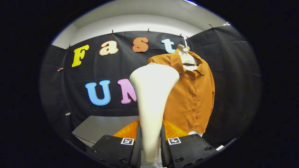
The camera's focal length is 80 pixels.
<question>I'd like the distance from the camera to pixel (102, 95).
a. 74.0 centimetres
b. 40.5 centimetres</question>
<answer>a.</answer>
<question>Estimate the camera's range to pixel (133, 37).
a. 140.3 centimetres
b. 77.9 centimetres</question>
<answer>b.</answer>
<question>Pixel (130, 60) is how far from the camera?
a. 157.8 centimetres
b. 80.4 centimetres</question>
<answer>b.</answer>
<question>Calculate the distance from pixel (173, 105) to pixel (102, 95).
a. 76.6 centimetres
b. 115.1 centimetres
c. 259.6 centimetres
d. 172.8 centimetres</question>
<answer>a.</answer>
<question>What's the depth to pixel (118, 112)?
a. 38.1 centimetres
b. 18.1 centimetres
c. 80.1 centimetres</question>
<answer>c.</answer>
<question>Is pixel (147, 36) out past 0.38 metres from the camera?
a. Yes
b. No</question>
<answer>a.</answer>
